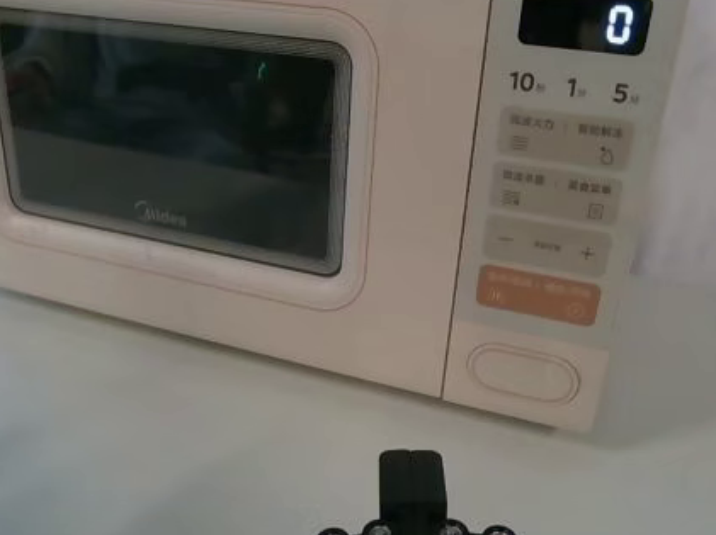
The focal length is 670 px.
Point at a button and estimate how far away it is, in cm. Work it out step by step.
Location: (507, 369)
Endpoints: (470, 362), (576, 385)
Size in pixels = √((576 - 470)² + (385 - 362)²) = 108 px
Real size ≈ 5.5 cm
Distance = focal length × real size / size in pixels = 670 × 5.5 / 108 = 34.1 cm
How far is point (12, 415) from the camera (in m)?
0.351
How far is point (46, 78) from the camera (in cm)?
38.1
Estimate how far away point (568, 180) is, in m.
0.306
